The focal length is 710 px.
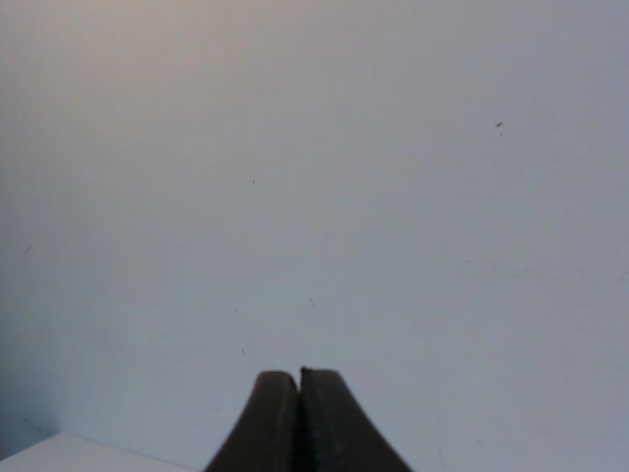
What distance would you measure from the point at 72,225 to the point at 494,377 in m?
0.447

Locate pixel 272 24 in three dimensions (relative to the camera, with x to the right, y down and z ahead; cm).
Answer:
(-3.3, -16.5, 55.6)

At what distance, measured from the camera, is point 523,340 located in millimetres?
506

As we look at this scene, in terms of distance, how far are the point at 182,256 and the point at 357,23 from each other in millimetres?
269

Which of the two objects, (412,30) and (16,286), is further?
(16,286)

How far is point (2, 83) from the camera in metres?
0.739

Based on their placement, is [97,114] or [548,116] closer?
[548,116]

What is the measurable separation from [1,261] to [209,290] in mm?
313

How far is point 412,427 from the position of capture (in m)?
0.568

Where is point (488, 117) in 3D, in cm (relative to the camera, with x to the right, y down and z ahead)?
(11.5, -7.9, 48.5)

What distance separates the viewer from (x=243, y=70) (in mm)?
578

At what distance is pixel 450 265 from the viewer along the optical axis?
521mm

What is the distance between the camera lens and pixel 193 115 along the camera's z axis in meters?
0.614

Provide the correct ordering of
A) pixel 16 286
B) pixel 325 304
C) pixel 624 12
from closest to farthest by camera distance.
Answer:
1. pixel 624 12
2. pixel 325 304
3. pixel 16 286

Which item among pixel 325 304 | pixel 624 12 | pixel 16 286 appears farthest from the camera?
pixel 16 286

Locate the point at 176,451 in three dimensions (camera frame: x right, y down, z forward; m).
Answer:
(-0.141, 0.220, 0.722)

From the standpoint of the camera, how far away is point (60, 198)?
728mm

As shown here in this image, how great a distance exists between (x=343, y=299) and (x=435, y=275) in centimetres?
8.3

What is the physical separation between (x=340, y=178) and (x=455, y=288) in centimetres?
11.9

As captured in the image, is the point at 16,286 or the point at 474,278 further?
the point at 16,286

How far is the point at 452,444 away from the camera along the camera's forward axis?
1.817 feet

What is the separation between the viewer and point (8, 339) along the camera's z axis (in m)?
0.838

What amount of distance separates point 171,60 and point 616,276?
1.280ft
